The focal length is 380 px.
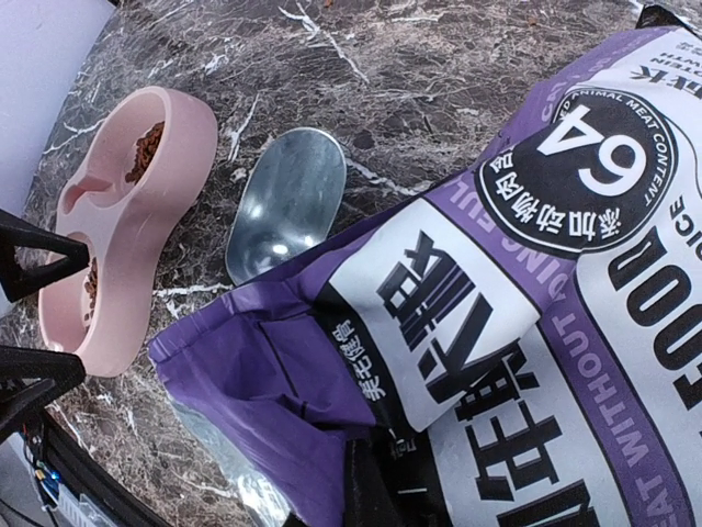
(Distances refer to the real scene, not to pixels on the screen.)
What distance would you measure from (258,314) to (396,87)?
0.742 feet

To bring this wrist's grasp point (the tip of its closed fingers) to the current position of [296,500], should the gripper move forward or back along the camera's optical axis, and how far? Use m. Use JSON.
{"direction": "back", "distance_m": 0.033}

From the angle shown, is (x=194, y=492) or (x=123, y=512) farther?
(x=123, y=512)

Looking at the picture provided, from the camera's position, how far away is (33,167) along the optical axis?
20.26 inches

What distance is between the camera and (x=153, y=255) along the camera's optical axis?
0.316m

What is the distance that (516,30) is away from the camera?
0.243m

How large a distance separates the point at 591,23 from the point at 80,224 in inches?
19.71

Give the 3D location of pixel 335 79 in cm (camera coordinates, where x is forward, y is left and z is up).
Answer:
(29.2, 0.5, 15.6)

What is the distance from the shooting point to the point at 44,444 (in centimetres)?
34.9

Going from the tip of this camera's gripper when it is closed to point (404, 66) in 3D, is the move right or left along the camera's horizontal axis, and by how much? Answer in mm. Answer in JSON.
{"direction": "right", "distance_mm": 51}

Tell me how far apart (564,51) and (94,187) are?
0.460 metres

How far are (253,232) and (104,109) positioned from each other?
1.256ft

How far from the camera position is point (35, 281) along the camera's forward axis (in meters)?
0.193

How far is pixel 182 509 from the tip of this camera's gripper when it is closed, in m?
0.279

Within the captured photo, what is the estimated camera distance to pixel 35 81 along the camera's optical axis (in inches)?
18.72

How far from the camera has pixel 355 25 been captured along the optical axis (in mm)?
297

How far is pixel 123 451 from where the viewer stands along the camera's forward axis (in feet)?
0.990

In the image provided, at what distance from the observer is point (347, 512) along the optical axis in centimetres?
6.0

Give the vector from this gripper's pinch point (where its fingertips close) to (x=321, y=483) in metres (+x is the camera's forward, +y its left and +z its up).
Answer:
(-0.025, 0.004, 0.007)

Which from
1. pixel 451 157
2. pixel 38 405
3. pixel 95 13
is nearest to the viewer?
pixel 38 405

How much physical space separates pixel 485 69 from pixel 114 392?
44.3 centimetres

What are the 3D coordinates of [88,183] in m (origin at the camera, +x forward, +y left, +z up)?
(0.331, 0.268, 0.086)

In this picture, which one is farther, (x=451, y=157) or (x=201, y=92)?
(x=201, y=92)

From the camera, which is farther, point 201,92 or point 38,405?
point 201,92

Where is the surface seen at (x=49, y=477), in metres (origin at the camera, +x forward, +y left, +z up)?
(0.347, 0.396, -0.288)

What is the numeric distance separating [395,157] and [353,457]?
0.220 metres

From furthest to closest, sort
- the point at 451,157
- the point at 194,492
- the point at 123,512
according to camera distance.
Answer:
1. the point at 123,512
2. the point at 194,492
3. the point at 451,157
